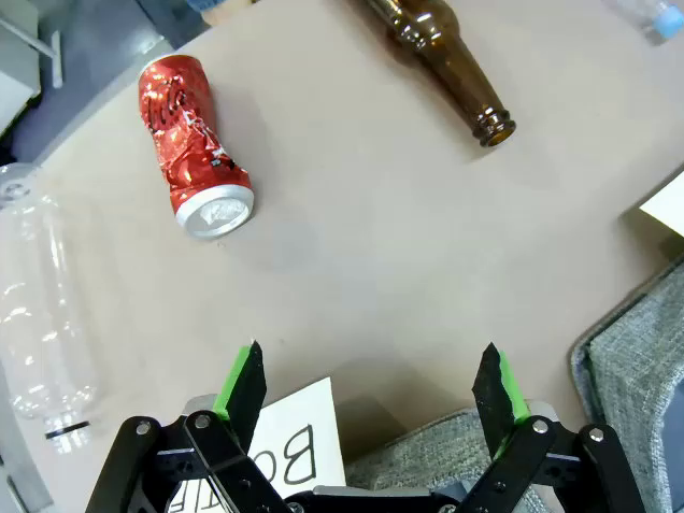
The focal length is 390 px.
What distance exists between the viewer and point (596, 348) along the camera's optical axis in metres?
0.20

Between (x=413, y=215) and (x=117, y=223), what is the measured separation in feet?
0.74

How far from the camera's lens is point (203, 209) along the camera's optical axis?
0.740 ft

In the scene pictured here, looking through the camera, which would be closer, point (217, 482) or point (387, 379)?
point (217, 482)

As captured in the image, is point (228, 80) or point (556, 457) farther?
point (228, 80)

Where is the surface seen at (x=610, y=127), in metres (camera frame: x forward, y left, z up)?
(0.226, -0.195, 0.097)

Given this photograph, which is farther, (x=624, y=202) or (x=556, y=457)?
(x=624, y=202)

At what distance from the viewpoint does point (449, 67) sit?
22.1cm

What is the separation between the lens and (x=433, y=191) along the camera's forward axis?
0.24 m

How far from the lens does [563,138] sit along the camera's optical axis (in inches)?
9.00

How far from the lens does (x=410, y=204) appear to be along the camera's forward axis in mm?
238

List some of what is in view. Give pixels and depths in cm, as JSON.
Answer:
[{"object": "dented red metal drink can", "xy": [194, 144], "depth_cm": 22.5}]

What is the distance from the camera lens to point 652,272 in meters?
0.21

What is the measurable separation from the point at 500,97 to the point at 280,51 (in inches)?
6.44

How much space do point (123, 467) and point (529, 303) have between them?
0.743 feet

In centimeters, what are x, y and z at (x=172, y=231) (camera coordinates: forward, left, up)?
(26.3, 12.2, 1.9)

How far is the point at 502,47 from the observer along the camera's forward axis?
241 mm

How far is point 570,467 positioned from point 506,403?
28 mm
